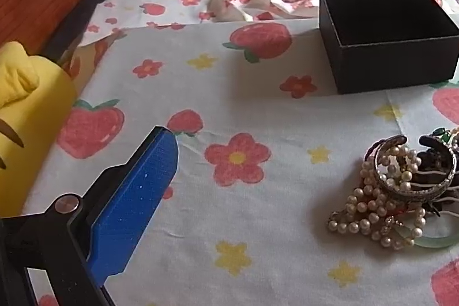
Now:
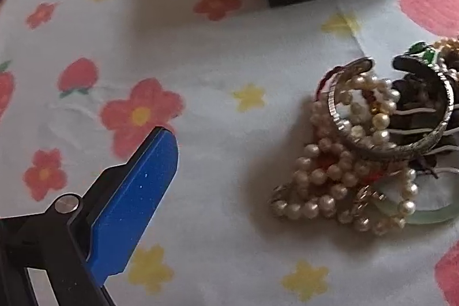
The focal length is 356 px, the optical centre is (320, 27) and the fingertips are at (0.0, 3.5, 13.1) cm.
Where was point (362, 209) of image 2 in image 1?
[387, 231]
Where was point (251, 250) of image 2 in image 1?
[310, 251]
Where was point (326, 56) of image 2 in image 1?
[375, 132]
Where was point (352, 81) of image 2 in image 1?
[391, 150]
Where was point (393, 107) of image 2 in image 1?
[416, 168]
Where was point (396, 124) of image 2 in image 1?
[417, 179]
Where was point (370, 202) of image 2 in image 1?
[393, 227]
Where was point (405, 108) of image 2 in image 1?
[424, 170]
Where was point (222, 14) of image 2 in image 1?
[302, 94]
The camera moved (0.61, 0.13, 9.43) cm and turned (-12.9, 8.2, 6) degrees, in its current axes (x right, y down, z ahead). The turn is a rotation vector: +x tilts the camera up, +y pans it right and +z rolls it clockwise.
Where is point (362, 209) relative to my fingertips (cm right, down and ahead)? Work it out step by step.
Match in image 1: (387, 231)
Lens distortion: too large to triangulate
Estimated depth ≈ 14.5 cm
Right of the camera ≈ 1.9 cm
Down from the camera ≈ 8.2 cm
From the fingertips = (right, down, depth) − fingertips = (1.9, 8.2, 14.5) − (0.0, 3.5, 13.1) = (1.9, 4.7, 1.4) cm
Between the fingers? no
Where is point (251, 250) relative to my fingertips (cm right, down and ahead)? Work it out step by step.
Match in image 1: (310, 251)
Lens distortion: too large to triangulate
Estimated depth ≈ 13.6 cm
Right of the camera ≈ -3.1 cm
Down from the camera ≈ 10.1 cm
From the fingertips = (right, down, depth) − fingertips = (-3.1, 10.1, 13.6) − (0.0, 3.5, 13.1) = (-3.1, 6.6, 0.5) cm
Between the fingers? no
